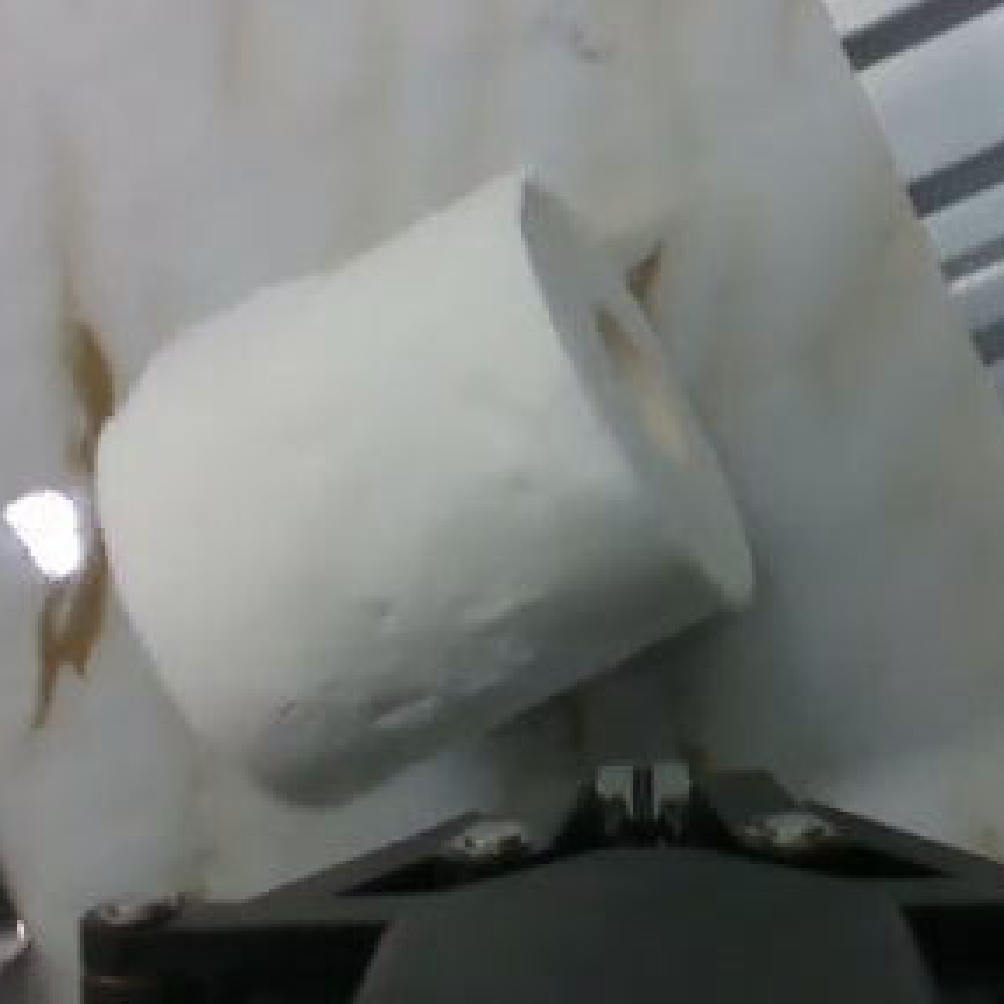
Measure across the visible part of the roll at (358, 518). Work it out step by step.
Real size: about 13.0 cm
Opposite edges: (134, 627), (663, 372)
Size in the image = sqrt((663 - 134)^2 + (627 - 372)^2) = 587 px
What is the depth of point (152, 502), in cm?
32.2
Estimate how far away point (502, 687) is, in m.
0.328
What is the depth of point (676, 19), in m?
0.398
